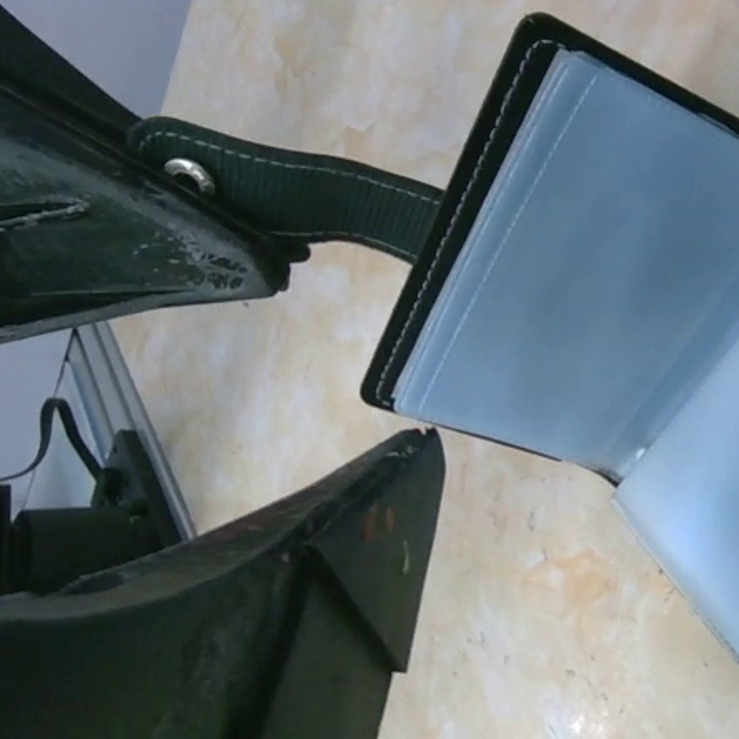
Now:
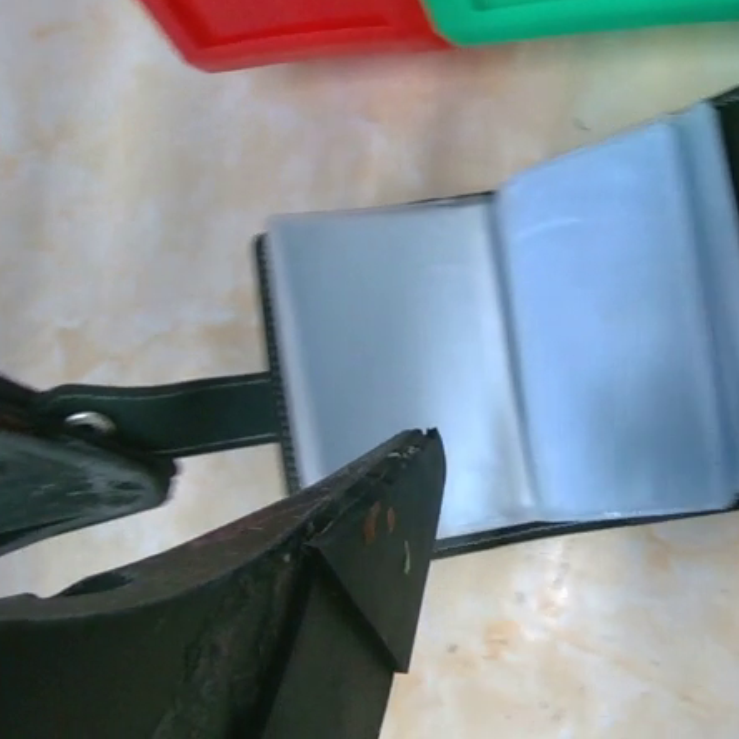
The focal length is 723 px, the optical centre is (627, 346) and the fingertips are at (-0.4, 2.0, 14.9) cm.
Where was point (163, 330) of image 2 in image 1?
[440, 149]
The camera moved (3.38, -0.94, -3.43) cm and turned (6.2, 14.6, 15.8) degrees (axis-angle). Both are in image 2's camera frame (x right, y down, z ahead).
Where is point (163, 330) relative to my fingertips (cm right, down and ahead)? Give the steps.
In image 1: (440, 149)
Lens distortion: small, but the shift is too small to rely on once the turn is undone
Depth by eye ≈ 30.0 cm
Right of the camera ≈ -19.5 cm
Down from the camera ≈ -0.7 cm
Offset = (right, down, depth) - fingertips = (-19.5, -0.7, 30.0) - (-0.4, 2.0, 14.9) = (-19.1, -2.7, 15.1) cm
Between the fingers? no
